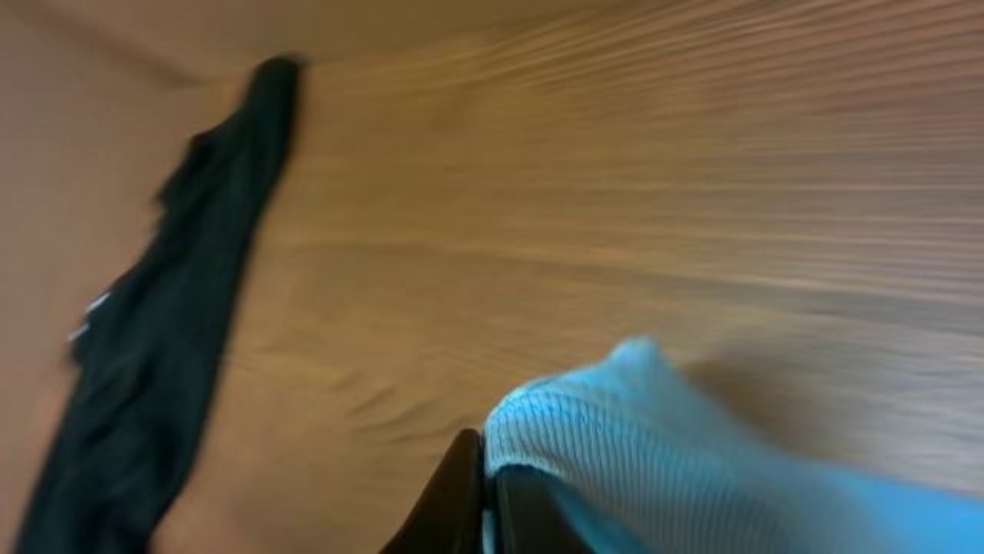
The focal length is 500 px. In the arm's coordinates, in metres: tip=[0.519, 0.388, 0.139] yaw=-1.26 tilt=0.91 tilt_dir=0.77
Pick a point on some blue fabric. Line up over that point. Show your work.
Blue fabric: at (688, 490)
Going straight down, the gripper lands at: (656, 459)
Gap right in the picture ≈ 0.016 m
Gap up in the picture ≈ -0.012 m
Picture right, in the arm's axes = (cos(yaw), sin(yaw)) = (cos(-1.26), sin(-1.26)) = (0.306, -0.952)
Picture up, in the arm's axes = (-sin(yaw), cos(yaw)) = (0.952, 0.306)
Move = gap right × picture right + gap up × picture up = 0.016 × (0.306, -0.952) + (-0.012) × (0.952, 0.306) = (-0.007, -0.019) m
Target = tip + move = (0.519, 0.388) + (-0.007, -0.019) = (0.512, 0.369) m
Distance to move = √((-0.007)² + (-0.019)²) = 0.02025 m
Lined up to begin with (within 0.02 m)? 0.02025 ≥ 0.02, so no
